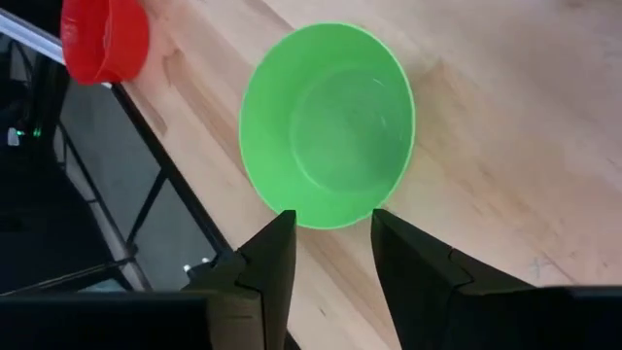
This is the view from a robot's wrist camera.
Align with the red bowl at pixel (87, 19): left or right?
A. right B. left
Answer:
B
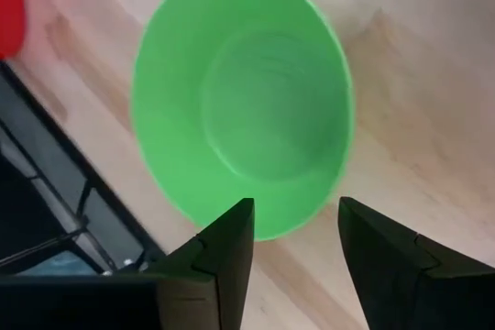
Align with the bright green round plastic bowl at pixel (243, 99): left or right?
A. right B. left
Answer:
B
